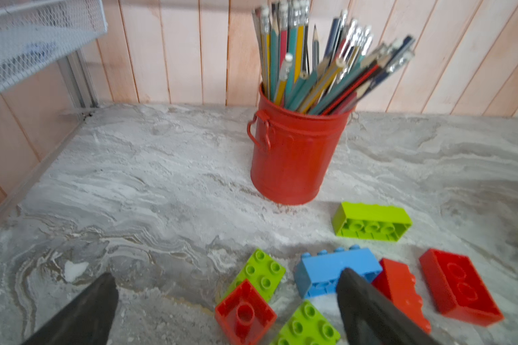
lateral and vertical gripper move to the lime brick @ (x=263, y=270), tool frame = 3.5 cm to the right; 9.3 cm down
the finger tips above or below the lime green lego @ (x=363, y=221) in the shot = below
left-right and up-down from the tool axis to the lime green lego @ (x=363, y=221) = 14.6 cm to the right; 7.6 cm down
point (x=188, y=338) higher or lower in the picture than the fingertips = lower
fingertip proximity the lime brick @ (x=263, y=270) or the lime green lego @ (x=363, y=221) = the lime brick
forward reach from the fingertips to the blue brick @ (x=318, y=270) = 6.4 cm
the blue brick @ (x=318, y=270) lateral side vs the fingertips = right
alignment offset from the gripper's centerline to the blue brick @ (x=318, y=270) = 7.9 cm to the right; 7.7 cm down
